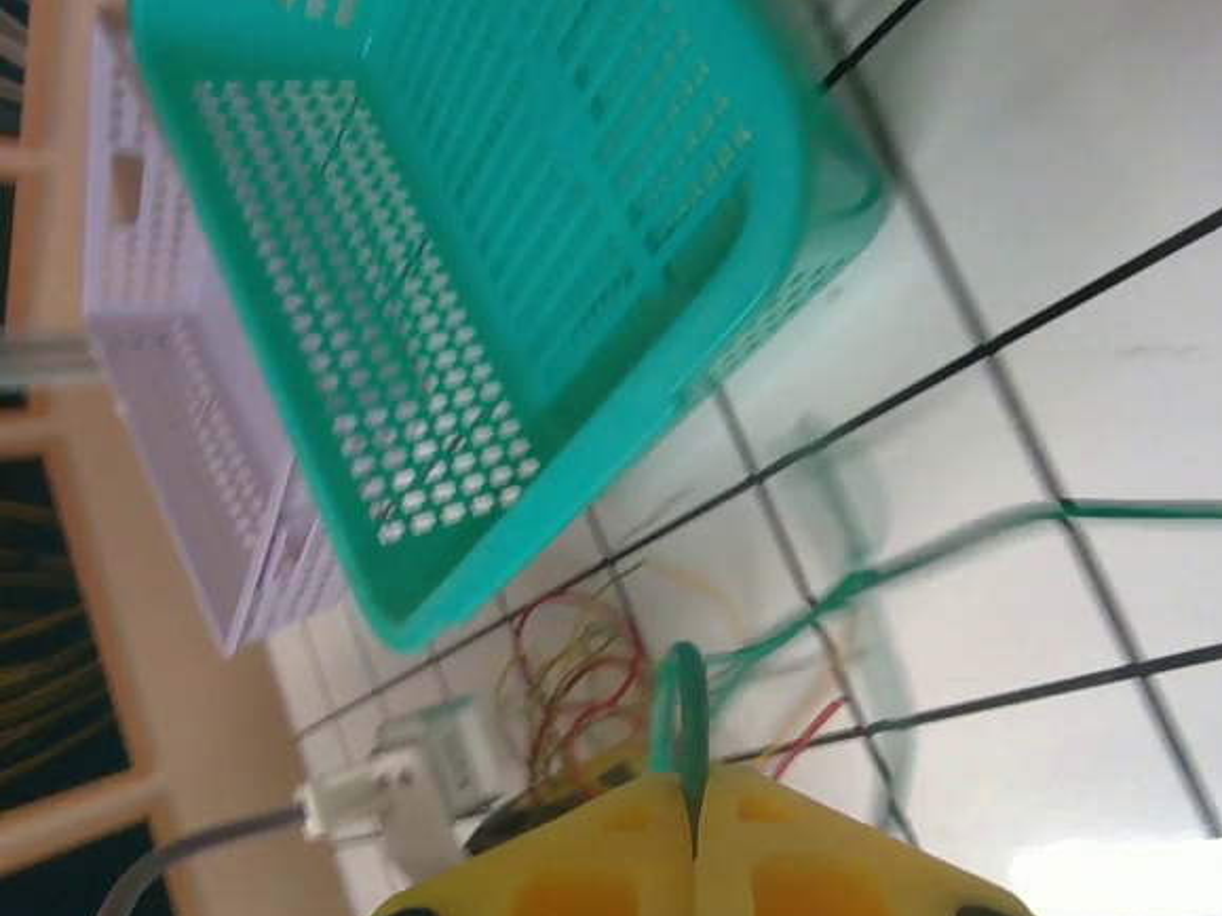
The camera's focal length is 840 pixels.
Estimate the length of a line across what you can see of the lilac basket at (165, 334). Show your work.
Real size ≈ 35.7 cm
Opposite edges: (88, 137), (283, 626)
Size in the image = √((283 - 88)² + (626 - 137)²) = 526 px
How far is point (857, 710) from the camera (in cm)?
30.1
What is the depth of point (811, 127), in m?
0.157
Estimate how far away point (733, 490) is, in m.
0.324
